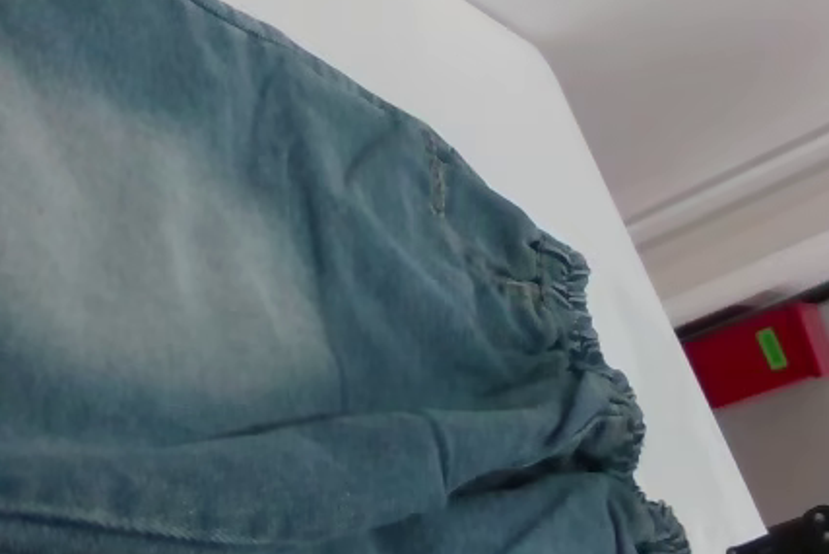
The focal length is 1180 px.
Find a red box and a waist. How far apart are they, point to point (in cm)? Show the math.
Red box: pixel (760, 356), depth ≈ 249.9 cm
Waist: pixel (608, 428), depth ≈ 49.7 cm
Gap in the image plane ≈ 92.7 cm
Depth gap = 249.9 - 49.7 = 200.2 cm
Straight-line distance = sqrt(gap in the image plane^2 + depth gap^2) = sqrt(92.7^2 + 200.2^2) = 220.6 cm
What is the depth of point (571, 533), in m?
0.444
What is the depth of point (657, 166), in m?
1.274
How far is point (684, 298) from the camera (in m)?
2.023
